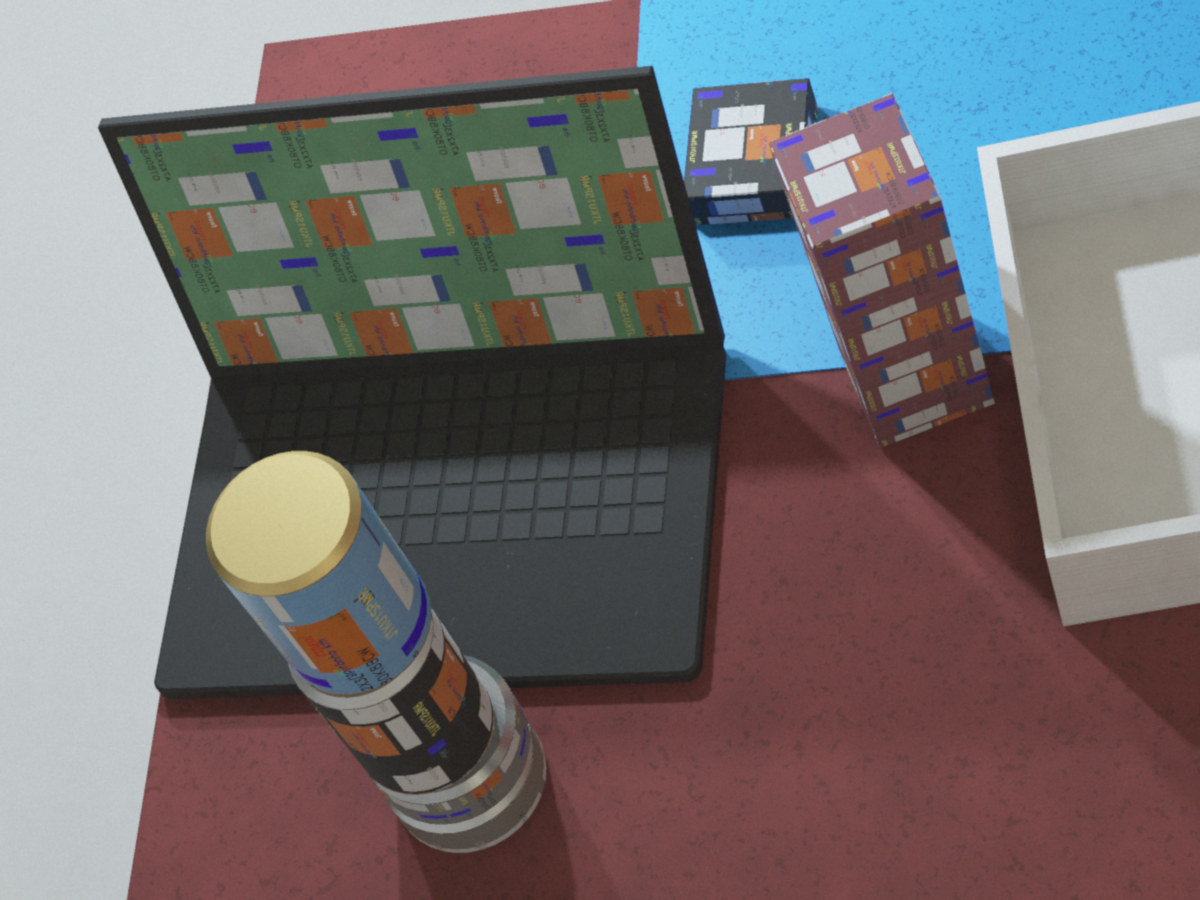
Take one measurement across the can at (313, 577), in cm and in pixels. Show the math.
True size ≈ 7.2 cm
Edge pixels: (253, 618), (386, 529)
Size in pixels = √((386 − 253)² + (618 − 529)²) = 160 px
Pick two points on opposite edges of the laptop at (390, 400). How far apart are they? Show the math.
True size ≈ 31.6 cm
Edge pixels: (204, 418), (725, 368)
Size in pixels = √((725 − 204)² + (418 − 368)²) = 523 px
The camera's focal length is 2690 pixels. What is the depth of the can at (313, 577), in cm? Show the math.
Depth = focal length × true size ÷ size in pixels = 2690 × 7.2 ÷ 160 = 121.0 cm
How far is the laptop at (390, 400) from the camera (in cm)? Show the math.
Depth = focal length × true size ÷ size in pixels = 2690 × 31.6 ÷ 523 = 162.5 cm
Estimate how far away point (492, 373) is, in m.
1.560
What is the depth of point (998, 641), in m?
1.405
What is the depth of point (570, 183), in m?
1.461
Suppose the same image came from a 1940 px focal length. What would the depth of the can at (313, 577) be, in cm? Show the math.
Depth = focal length × true size ÷ size in pixels = 1940 × 7.2 ÷ 160 = 87.3 cm
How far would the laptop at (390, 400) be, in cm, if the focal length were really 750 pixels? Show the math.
Depth = focal length × true size ÷ size in pixels = 750 × 31.6 ÷ 523 = 45.3 cm
